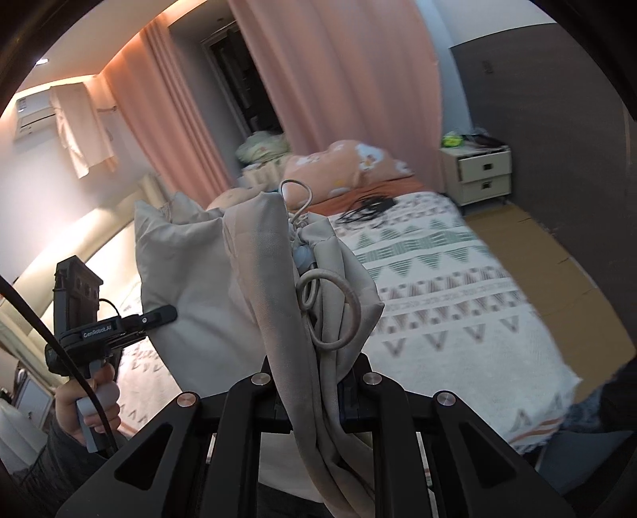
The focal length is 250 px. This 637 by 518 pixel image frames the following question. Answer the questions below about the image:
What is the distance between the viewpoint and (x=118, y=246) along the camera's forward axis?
1.401 metres

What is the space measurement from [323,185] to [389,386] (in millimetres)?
1167

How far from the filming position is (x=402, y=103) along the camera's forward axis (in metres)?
1.269

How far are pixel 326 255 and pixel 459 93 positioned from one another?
1.957m

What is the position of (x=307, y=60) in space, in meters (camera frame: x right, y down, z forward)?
(-0.038, -1.377, 1.242)

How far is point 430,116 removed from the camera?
4.043ft

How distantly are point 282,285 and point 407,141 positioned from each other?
165.0 cm

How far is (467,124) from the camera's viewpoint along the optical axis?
1.319 m

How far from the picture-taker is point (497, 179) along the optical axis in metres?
1.085

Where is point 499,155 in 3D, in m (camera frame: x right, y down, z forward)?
(1.025, -0.629, 1.005)

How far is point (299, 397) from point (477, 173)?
58.34 inches

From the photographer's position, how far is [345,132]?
147.7cm

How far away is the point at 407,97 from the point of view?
1.237 metres

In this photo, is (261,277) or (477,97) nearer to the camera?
(261,277)

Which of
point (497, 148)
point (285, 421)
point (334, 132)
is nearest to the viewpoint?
point (285, 421)

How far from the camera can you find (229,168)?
70.43 inches

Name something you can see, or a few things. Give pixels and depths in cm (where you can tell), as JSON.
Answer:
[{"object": "looped drawstring", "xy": [342, 303], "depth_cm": 9.4}, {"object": "nightstand", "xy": [482, 173], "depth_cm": 109.0}, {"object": "patterned white cover", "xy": [458, 311]}]

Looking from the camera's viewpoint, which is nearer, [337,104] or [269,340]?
[269,340]
